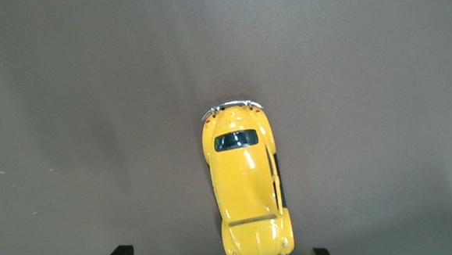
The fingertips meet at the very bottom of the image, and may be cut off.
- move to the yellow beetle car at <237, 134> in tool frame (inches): right by 0.3; up by 2.5; forward by 1.1
